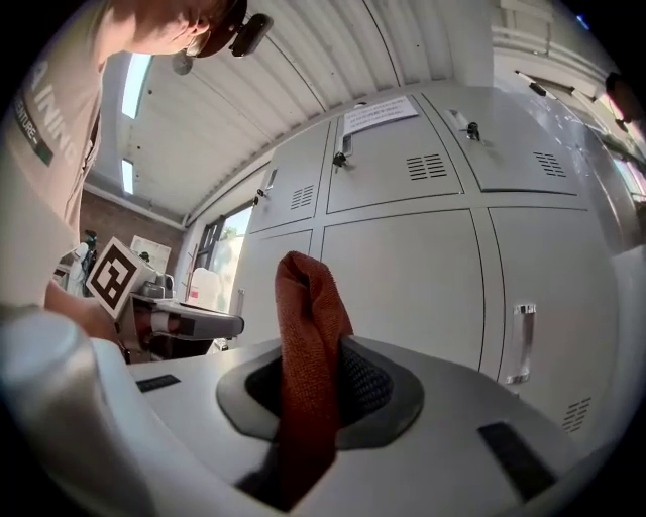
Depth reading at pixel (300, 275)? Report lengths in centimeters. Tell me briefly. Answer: Roughly 11.4 centimeters.
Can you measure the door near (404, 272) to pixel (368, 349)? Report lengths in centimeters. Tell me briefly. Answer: 16.5 centimeters
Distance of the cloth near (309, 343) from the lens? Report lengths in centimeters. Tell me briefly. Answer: Around 8.1 centimeters.
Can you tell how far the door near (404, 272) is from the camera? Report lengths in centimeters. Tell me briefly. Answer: I'd estimate 21.1 centimeters.
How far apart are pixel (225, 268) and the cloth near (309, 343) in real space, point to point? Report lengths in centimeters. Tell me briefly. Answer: Approximately 260.1 centimeters.
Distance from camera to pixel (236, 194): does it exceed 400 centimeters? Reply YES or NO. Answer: NO.
